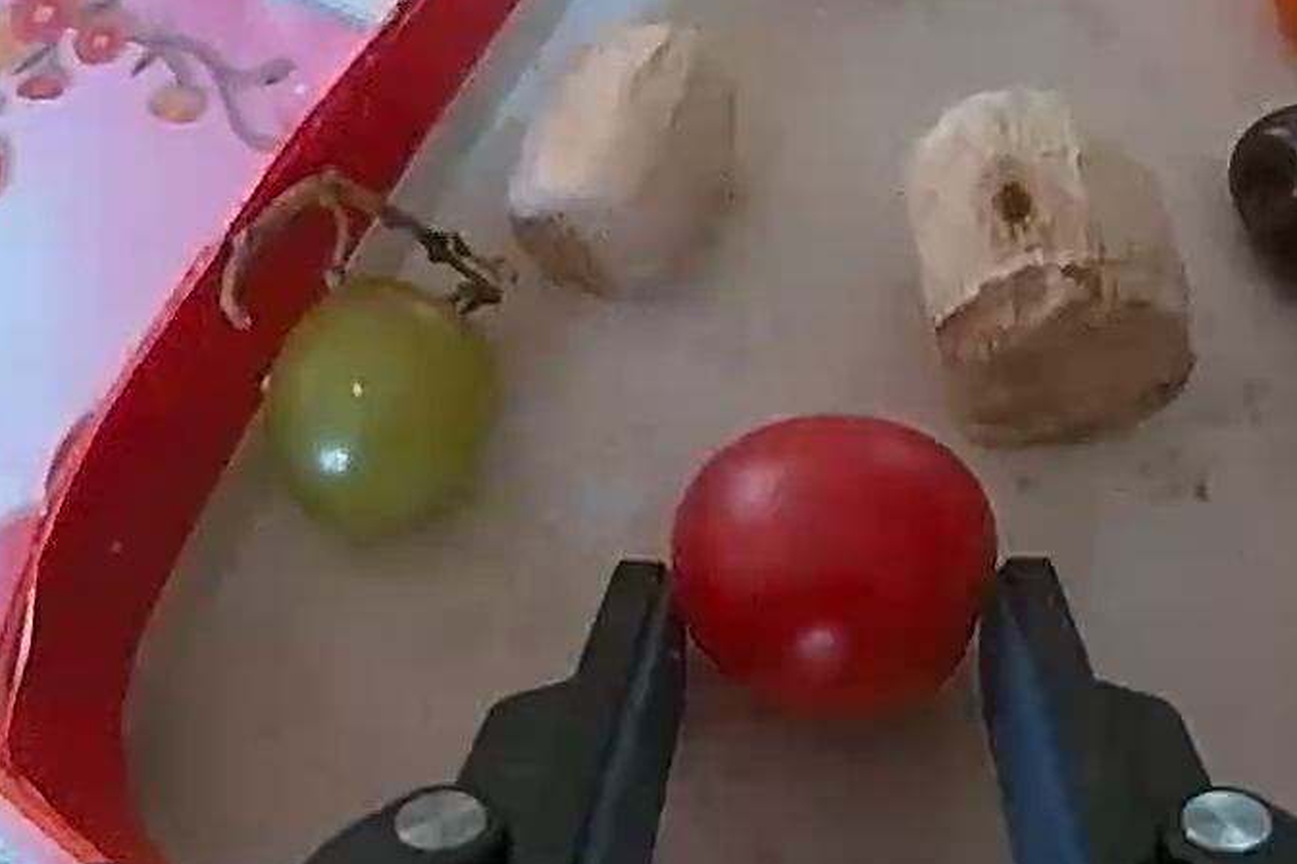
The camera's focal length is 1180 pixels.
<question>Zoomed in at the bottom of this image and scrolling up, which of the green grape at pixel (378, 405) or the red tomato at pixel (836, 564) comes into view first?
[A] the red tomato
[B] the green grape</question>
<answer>[A] the red tomato</answer>
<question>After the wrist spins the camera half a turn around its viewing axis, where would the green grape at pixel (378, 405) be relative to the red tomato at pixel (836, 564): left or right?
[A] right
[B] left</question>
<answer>[A] right</answer>
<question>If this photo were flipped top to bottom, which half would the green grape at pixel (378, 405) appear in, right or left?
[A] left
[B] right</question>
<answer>[A] left</answer>
